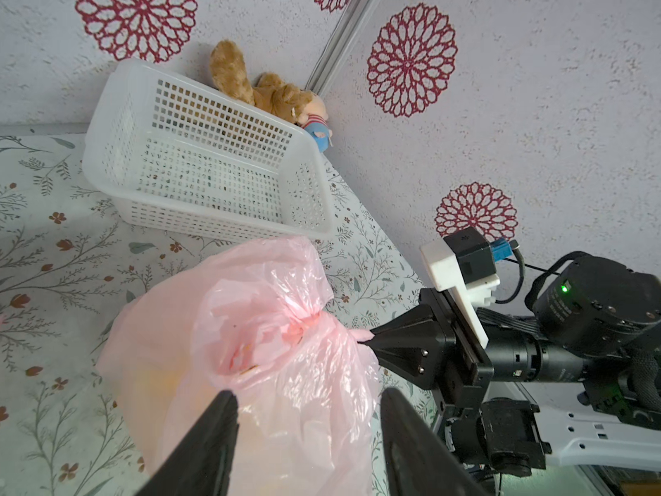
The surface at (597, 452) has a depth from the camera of 38.1 cm.
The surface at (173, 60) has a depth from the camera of 47.7 cm.
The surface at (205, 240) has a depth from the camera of 43.6 cm.
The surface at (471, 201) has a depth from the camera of 66.1 cm.
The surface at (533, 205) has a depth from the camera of 59.4 cm.
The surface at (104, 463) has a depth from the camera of 26.0 cm.
